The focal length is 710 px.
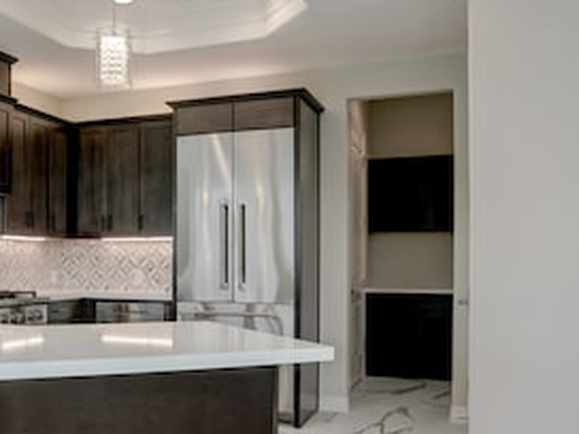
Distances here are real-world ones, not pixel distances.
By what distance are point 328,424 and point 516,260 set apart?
228 cm

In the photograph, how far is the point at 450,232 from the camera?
7196 millimetres

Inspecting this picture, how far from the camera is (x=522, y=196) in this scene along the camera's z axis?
3304 millimetres

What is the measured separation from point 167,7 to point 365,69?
164 cm

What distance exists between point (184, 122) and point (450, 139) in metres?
3.06

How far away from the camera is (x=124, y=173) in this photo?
19.3ft

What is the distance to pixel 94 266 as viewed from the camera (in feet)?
20.2

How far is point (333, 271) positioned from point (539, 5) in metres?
2.75

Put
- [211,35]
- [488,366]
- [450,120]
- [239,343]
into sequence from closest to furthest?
[239,343]
[488,366]
[211,35]
[450,120]

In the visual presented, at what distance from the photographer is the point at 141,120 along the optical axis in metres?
5.85

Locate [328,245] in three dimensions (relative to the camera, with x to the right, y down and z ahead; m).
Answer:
(0.28, 0.23, 5.64)

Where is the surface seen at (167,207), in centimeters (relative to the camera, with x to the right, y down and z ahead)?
(-101, -8, 575)

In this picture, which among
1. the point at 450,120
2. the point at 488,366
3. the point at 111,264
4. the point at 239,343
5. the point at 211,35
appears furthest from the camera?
the point at 450,120

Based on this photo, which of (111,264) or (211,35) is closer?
(211,35)

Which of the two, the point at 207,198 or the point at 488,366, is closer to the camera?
the point at 488,366

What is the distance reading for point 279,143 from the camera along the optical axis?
5.06 meters

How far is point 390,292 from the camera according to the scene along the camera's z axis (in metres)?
7.21

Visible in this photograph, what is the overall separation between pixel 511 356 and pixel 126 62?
2082 mm

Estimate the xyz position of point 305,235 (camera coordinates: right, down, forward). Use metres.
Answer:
(0.09, 0.14, 5.32)

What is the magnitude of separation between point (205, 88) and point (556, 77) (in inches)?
136

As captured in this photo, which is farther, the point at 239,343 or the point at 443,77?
the point at 443,77

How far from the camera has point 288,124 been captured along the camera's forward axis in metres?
5.07

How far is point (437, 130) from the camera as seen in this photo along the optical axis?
7334 mm
